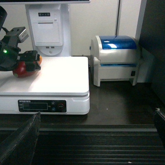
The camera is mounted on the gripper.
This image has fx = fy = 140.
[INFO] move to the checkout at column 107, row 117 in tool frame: Right 2.5 in, down 8.6 in, forward 9.1 in
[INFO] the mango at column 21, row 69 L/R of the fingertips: Left
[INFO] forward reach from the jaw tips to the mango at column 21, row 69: 11.0 in
